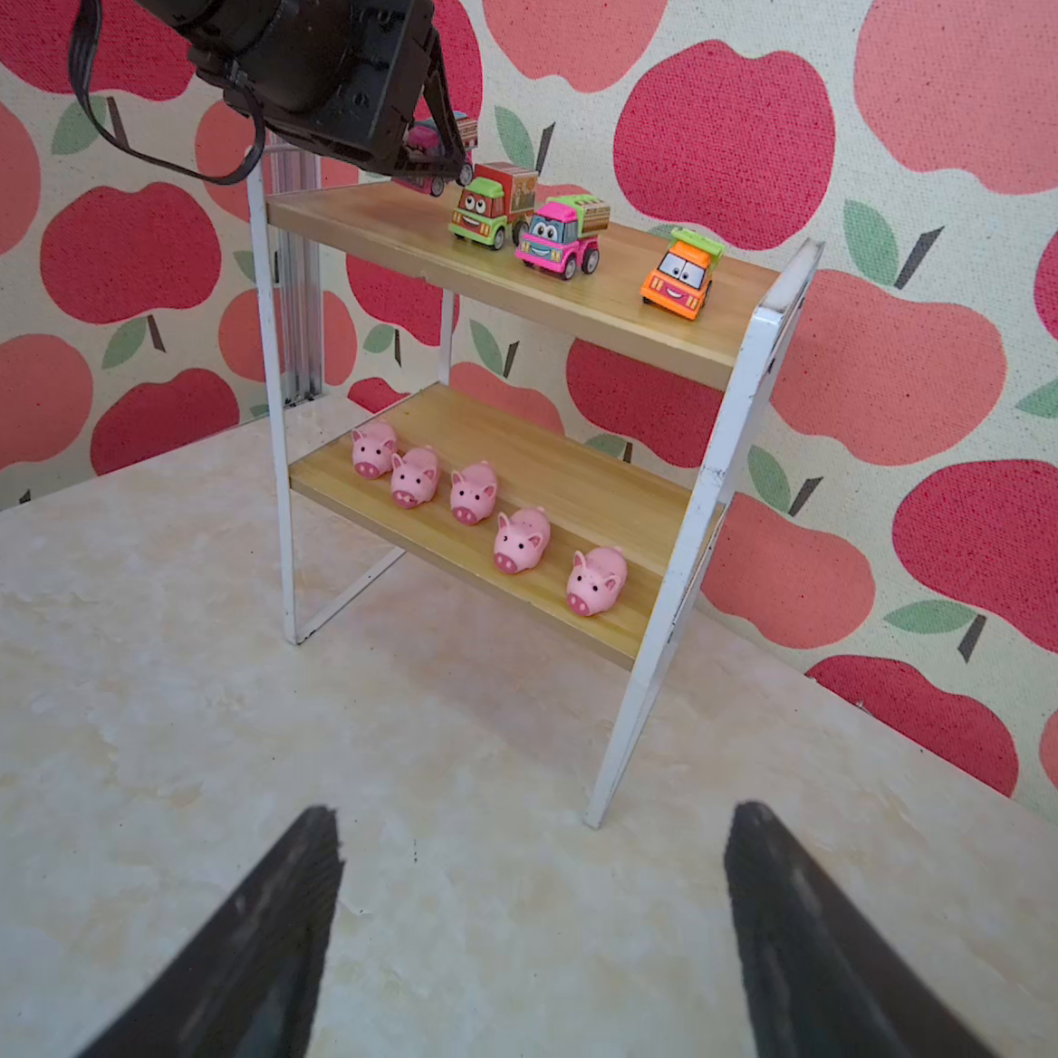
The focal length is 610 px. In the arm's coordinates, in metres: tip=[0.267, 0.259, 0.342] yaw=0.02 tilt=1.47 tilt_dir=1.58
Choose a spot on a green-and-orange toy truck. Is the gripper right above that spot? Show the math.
Green-and-orange toy truck: at (678, 285)
Going straight down, the gripper lands: below the picture
Offset right in the picture: about 0.071 m
Offset up in the picture: about 0.243 m
Picture right, in the arm's axes = (cos(yaw), sin(yaw)) = (cos(0.02), sin(0.02)) = (1.000, 0.020)
Picture up, in the arm's axes = (-sin(yaw), cos(yaw)) = (-0.020, 1.000)
Move = offset right * picture right + offset up * picture up = 0.071 * (1.000, 0.020) + 0.243 * (-0.020, 1.000) = (0.066, 0.244) m
New position = tip + move = (0.267, 0.259) + (0.066, 0.244) = (0.333, 0.503) m
Length of the move = sqrt(0.066^2 + 0.244^2) = 0.253 m
Lined up (within 0.02 m)? 0.253 >= 0.02, so no
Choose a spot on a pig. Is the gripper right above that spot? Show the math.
Pig: at (520, 543)
Going straight down, the gripper lands: below the picture
Offset right in the picture: about 0.019 m
Offset up in the picture: about 0.254 m
Picture right, in the arm's axes = (cos(yaw), sin(yaw)) = (cos(0.02), sin(0.02)) = (1.000, 0.020)
Picture up, in the arm's axes = (-sin(yaw), cos(yaw)) = (-0.020, 1.000)
Move = offset right * picture right + offset up * picture up = 0.019 * (1.000, 0.020) + 0.254 * (-0.020, 1.000) = (0.014, 0.254) m
New position = tip + move = (0.267, 0.259) + (0.014, 0.254) = (0.281, 0.513) m
Length of the move = sqrt(0.014^2 + 0.254^2) = 0.254 m
Lined up (within 0.02 m)? 0.254 >= 0.02, so no
